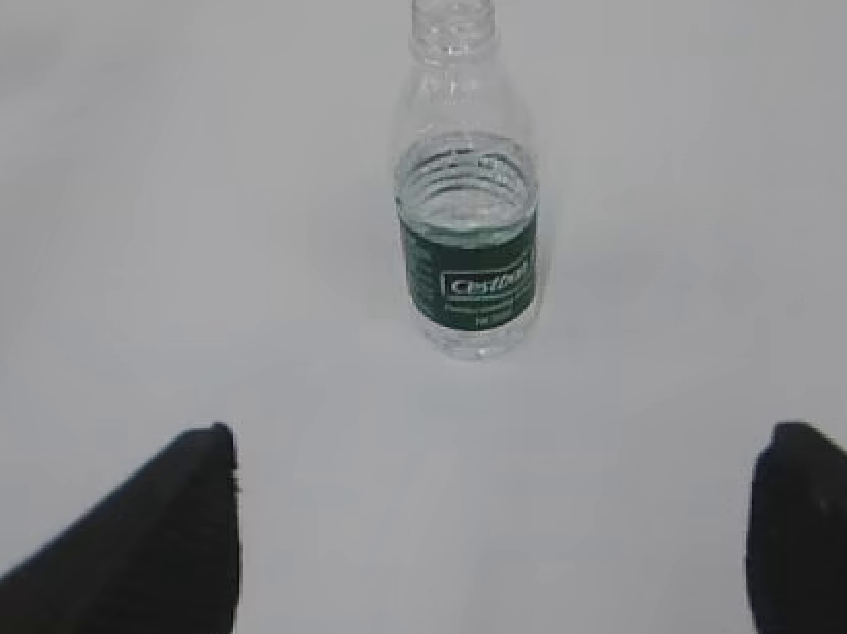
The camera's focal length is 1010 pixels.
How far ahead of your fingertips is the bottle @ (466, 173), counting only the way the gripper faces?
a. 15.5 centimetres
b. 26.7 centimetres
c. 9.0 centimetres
b.

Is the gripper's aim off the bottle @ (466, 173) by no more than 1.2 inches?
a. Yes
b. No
b.

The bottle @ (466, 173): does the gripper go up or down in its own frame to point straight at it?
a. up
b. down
b.

